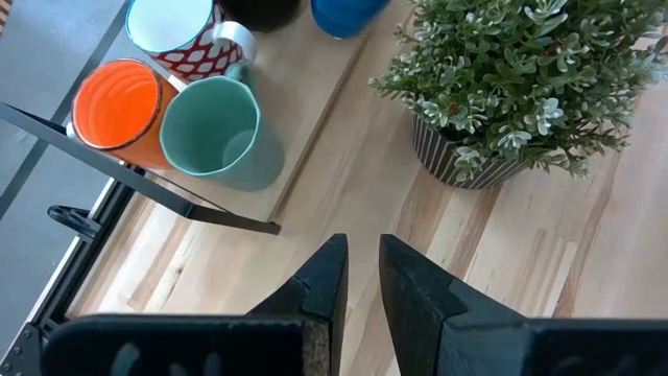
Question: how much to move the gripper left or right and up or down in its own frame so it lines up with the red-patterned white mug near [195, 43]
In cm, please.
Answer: Left 13.4cm, up 7.6cm.

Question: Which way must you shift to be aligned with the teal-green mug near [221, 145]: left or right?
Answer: Left.

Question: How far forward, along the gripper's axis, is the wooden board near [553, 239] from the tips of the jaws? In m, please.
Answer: About 0.212m.

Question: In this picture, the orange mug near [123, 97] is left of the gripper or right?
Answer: Left.

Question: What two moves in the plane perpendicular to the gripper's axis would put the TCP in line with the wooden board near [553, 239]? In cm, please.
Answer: Right 21.3cm, down 11.0cm.

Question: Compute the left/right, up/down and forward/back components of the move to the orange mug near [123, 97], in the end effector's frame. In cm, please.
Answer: Left 20.7cm, up 3.1cm, forward 22.2cm.

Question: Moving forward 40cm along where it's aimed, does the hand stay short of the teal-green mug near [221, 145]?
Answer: No.

